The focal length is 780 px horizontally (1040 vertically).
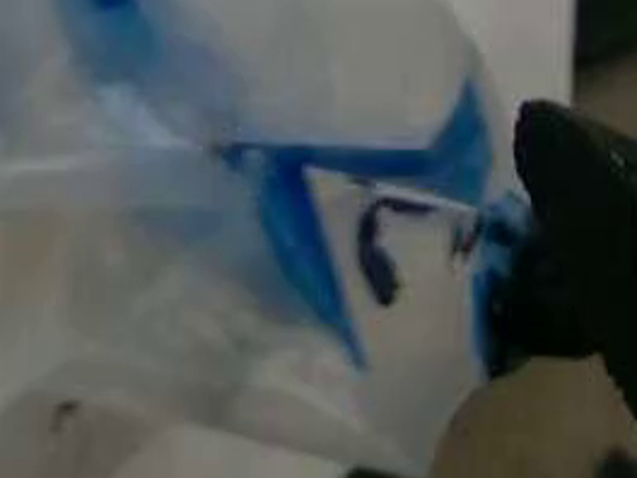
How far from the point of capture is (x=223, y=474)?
587mm

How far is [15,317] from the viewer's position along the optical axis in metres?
0.36

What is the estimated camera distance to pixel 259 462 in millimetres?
618

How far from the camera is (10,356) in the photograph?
1.198 ft

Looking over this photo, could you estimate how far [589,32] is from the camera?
107.7 centimetres

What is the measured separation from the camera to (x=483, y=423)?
0.80 m
